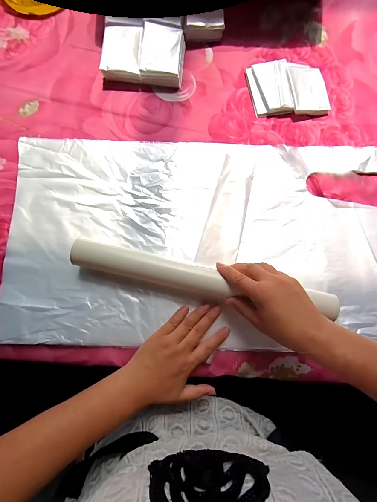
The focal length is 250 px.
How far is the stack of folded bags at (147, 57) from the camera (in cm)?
41.1
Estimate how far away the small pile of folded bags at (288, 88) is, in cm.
40.8
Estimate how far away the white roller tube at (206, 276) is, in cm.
33.8
